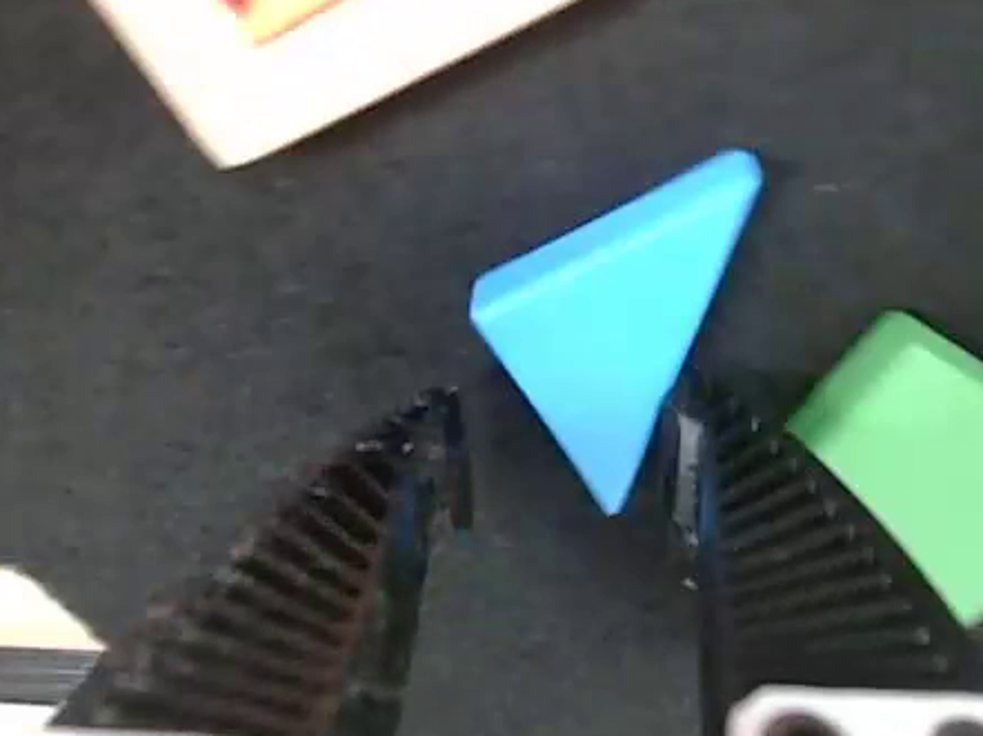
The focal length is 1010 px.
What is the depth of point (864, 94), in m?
0.105
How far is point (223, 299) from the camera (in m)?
0.121
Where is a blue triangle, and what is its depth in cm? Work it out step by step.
Pixel: (592, 314)
Edges: (512, 261), (693, 339)
Span in the image = √((693 - 512)² + (339 - 261)²) = 197 px
Actual span ≈ 2.3 cm
Distance = focal length × actual span / span in the image = 1010 × 2.3 / 197 = 11.8 cm
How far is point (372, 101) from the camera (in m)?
0.105
